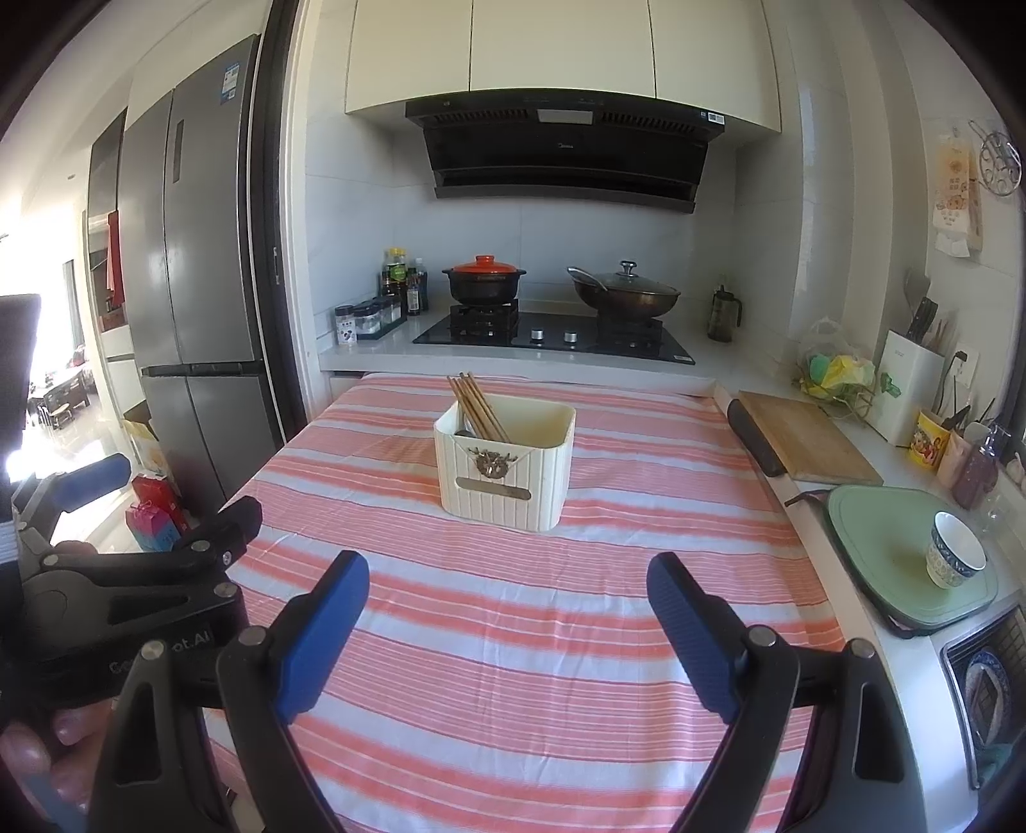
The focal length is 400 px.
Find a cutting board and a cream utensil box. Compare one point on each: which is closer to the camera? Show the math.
Cutting board: at (810, 446), depth ≈ 53.2 cm
Cream utensil box: at (514, 484), depth ≈ 46.3 cm
Compare the depths: 46.3 < 53.2
Closer: cream utensil box
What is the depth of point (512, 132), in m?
0.924
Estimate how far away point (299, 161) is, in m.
0.680
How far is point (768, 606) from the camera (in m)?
0.361
